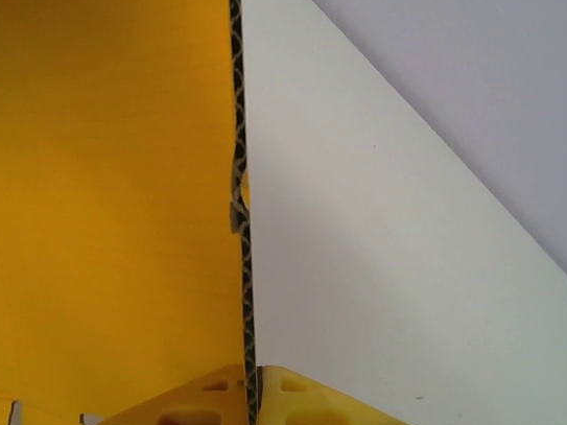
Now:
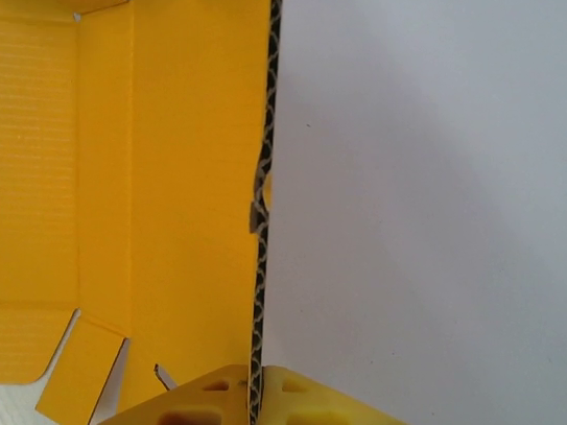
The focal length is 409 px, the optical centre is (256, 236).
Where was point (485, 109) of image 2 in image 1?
[300, 166]
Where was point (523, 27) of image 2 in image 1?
[319, 104]
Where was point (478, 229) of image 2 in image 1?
[309, 265]
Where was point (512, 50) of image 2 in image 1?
[313, 120]
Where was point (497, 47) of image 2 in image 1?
[302, 118]
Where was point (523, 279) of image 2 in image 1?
[350, 304]
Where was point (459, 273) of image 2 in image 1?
[300, 306]
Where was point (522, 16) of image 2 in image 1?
[317, 95]
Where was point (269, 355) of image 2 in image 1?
hidden
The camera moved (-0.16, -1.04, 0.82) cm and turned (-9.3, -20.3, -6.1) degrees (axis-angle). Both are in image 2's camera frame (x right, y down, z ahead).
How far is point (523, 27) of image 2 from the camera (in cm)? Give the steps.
Same point in image 1: (319, 104)
Lens distortion: small
Corrected for the turn = (319, 104) rotated by (9.3, 20.3, 6.1) degrees = (517, 18)
Shift in y = 18 - 27 = -9 px, too small to triangulate
Depth by eye ~ 30.4 cm
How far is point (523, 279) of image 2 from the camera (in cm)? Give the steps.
Same point in image 1: (350, 304)
Lens distortion: small
Corrected for the turn = (350, 304) rotated by (9.3, 20.3, 6.1) degrees = (515, 261)
Shift in y = 261 - 279 = -18 px
Pixels from centre = 261 - 236 = 25 px
Depth = (focal length * move down - pixels from centre * move ahead) / shift = (409 * (-1.04) - 25 * 0.82) / (-18) = (-425.36 - 20.5) / (-18) = -445.86 / (-18) = 24.8 cm
